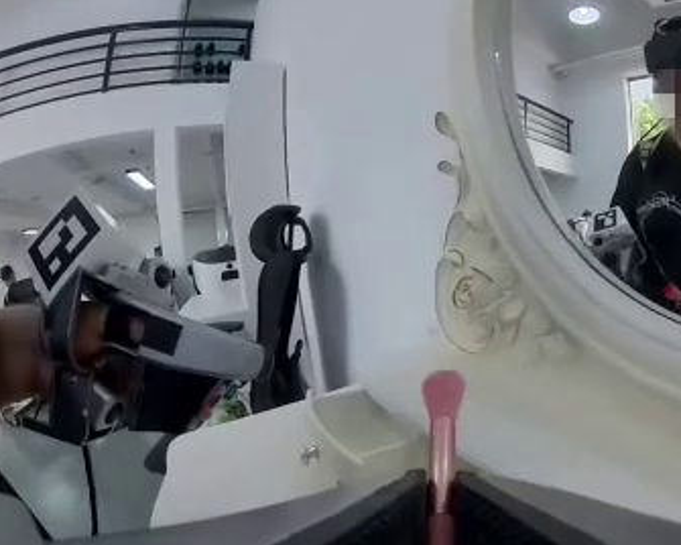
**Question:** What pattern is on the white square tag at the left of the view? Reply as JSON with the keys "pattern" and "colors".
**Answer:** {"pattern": "blocky square fiducial marker", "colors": ["black", "white"]}

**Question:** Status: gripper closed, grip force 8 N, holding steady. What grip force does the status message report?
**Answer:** 8 N

**Question:** Identify the one closer to the camera: pixel (608, 291) or the spot at pixel (340, 421).
**Answer:** pixel (608, 291)

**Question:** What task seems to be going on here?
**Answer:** Handling a makeup brush at a vanity table.

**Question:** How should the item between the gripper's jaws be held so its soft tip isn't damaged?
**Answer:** Grip it gently by the handle.

